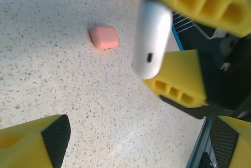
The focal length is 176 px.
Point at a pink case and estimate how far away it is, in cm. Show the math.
Position in the image: (104, 37)
Edge pixels: (104, 25), (104, 49)
Size in the image = 49 - 25 = 24 px
Actual size ≈ 4.4 cm
Depth = focal length · actual size / size in the image = 176 · 4.4 / 24 = 32.3 cm
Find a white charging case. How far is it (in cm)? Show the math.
Position in the image: (150, 38)
Edge pixels: (135, 37), (168, 42)
Size in the image = √((168 - 135)² + (42 - 37)²) = 33 px
Actual size ≈ 2.1 cm
Depth = focal length · actual size / size in the image = 176 · 2.1 / 33 = 11.2 cm
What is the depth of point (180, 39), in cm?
72.5
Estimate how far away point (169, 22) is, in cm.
10.4
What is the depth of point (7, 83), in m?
0.191
